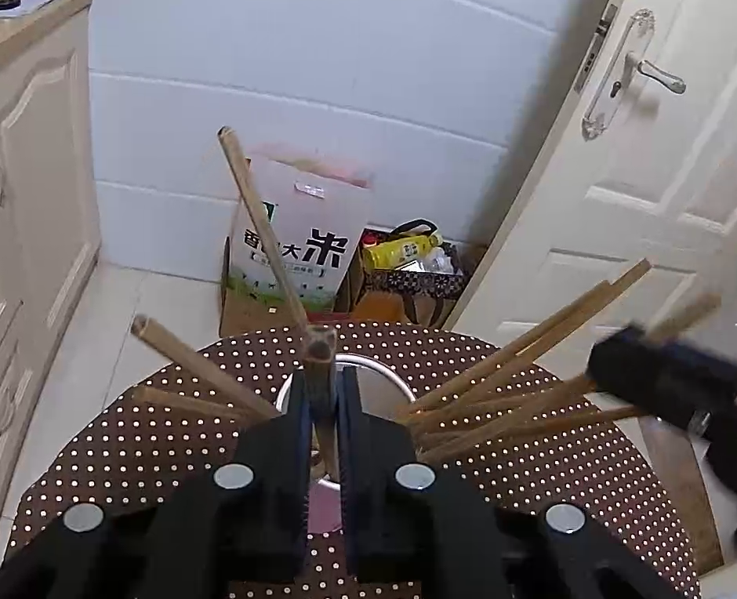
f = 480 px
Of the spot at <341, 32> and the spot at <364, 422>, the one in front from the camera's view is the spot at <364, 422>.
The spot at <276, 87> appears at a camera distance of 90.0 centimetres.
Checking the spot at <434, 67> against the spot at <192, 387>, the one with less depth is the spot at <192, 387>.
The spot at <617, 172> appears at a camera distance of 83.3 centimetres.
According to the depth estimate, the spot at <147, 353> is 111.2 centimetres from the camera.
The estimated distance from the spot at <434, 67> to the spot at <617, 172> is 42.0 centimetres.
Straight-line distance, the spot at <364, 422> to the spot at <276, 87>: 93.9 centimetres.
